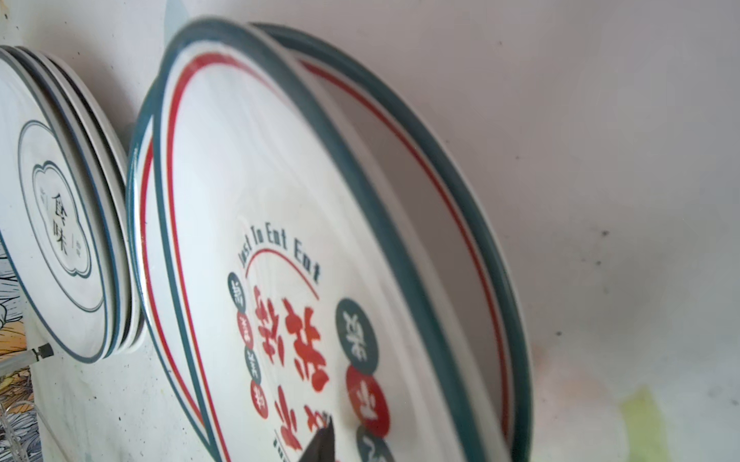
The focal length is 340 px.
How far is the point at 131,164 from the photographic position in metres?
0.162

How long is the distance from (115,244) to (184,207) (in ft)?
0.187

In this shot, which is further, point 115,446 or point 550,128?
point 115,446

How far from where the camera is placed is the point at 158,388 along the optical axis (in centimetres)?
28.0

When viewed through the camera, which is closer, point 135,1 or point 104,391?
point 135,1

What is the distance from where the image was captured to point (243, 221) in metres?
0.138

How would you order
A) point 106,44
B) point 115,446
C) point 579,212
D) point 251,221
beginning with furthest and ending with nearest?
1. point 115,446
2. point 106,44
3. point 251,221
4. point 579,212

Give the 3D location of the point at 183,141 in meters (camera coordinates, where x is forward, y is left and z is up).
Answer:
(0.140, 0.071, 0.032)

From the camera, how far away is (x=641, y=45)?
71 millimetres

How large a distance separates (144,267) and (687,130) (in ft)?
0.688

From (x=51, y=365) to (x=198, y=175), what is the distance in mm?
532

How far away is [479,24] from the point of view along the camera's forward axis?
0.292 feet

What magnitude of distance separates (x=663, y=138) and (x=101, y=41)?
10.41 inches

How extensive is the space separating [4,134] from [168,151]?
0.642ft

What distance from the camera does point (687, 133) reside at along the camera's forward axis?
6.9 centimetres

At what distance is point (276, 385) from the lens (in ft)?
0.472

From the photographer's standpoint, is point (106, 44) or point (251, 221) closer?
point (251, 221)

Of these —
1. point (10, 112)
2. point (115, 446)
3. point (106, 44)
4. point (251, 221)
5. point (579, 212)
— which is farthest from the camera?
point (115, 446)

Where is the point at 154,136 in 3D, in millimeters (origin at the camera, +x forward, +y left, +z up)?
(146, 85, 35)

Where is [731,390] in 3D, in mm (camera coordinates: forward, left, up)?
(71, -84, -34)

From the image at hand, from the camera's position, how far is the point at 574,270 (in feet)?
0.281

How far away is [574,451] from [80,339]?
309 mm

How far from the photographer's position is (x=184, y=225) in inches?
6.42
